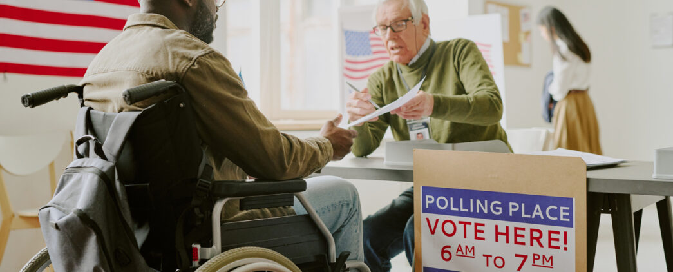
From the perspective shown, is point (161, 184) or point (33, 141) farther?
point (33, 141)

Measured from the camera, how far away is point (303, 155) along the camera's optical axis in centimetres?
125

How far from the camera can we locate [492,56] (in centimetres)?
273

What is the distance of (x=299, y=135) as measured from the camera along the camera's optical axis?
3512mm

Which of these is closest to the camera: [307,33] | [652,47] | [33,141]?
[33,141]

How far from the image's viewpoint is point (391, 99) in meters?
2.15

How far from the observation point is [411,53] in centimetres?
208

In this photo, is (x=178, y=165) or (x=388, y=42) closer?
(x=178, y=165)

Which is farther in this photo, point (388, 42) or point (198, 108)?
point (388, 42)

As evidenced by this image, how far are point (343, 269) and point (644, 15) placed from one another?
527 centimetres

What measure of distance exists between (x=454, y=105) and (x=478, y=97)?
0.46 ft

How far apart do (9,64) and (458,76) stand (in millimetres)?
1836

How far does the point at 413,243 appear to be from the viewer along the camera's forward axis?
1802mm

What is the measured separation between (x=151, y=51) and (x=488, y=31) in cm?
195

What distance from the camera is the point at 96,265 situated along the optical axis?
1032 millimetres

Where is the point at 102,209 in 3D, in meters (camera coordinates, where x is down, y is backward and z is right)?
(0.13, -1.02, -0.41)

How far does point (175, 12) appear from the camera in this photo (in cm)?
130

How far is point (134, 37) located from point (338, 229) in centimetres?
65

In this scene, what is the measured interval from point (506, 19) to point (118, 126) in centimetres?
472

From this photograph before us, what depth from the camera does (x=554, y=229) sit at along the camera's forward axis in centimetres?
130

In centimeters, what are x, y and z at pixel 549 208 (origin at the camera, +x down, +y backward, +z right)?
(16, -130, 47)

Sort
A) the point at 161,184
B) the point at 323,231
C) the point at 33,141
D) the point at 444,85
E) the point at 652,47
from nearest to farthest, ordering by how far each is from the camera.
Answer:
the point at 161,184, the point at 323,231, the point at 444,85, the point at 33,141, the point at 652,47

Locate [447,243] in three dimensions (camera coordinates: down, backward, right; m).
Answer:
(0.27, -1.44, 0.27)
